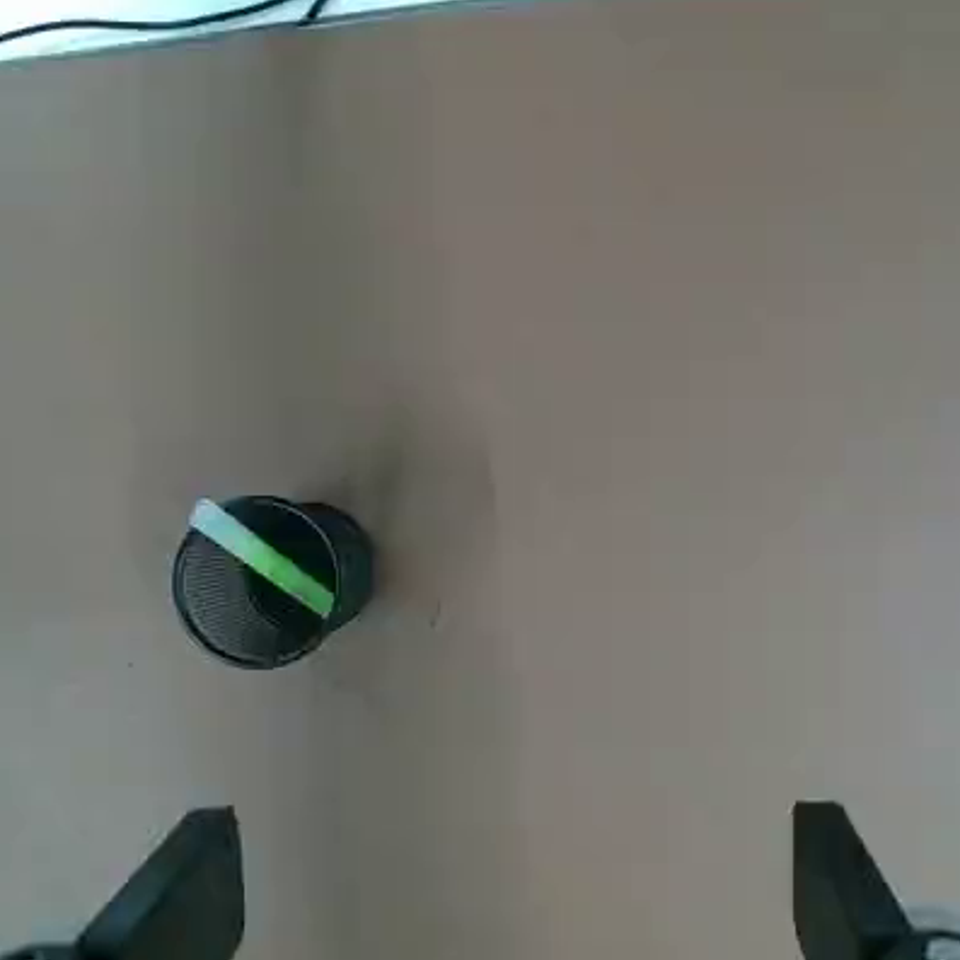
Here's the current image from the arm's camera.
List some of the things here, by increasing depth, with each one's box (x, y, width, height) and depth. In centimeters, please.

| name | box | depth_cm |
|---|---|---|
| green highlighter | [189, 498, 145, 121] | 48.0 |
| black mesh pen holder | [172, 496, 203, 174] | 53.6 |

